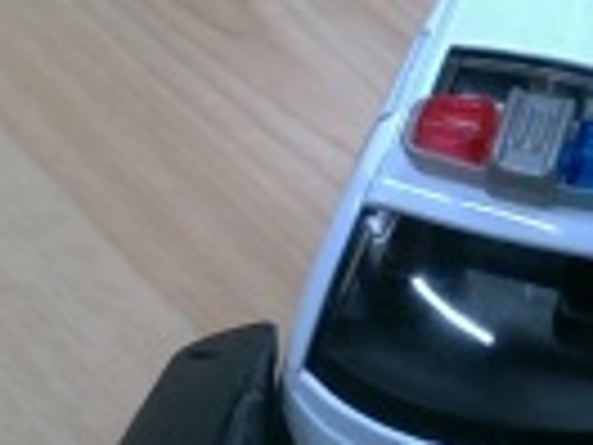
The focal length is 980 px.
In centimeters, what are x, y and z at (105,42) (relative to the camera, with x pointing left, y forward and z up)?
(2.9, 16.2, 2.8)

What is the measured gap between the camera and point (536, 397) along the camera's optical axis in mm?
80

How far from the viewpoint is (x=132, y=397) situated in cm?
12.1

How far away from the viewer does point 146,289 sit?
0.131m

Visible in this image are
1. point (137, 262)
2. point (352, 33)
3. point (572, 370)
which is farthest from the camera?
point (352, 33)

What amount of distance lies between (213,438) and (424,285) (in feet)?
0.081

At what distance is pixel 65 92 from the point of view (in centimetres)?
15.6

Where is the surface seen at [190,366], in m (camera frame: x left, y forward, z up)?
(0.009, 0.088, -0.013)

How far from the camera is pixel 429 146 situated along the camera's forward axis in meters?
0.085

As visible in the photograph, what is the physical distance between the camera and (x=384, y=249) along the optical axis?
8.8 cm

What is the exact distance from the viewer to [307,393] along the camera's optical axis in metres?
0.084

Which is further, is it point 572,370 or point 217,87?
point 217,87

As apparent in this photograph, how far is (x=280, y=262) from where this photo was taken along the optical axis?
0.429ft

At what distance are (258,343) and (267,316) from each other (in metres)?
0.034

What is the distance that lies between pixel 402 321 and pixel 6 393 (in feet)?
0.197

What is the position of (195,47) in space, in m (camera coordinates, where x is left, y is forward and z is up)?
(0.015, 0.159, 0.027)

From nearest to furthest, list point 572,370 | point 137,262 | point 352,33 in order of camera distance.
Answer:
point 572,370
point 137,262
point 352,33

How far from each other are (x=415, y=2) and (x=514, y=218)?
85 mm

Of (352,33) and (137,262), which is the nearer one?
(137,262)

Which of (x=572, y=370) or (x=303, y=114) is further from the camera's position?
(x=303, y=114)

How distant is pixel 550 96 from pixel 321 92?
6.1 cm

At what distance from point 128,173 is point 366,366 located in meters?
0.070

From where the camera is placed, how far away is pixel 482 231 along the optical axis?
83 mm
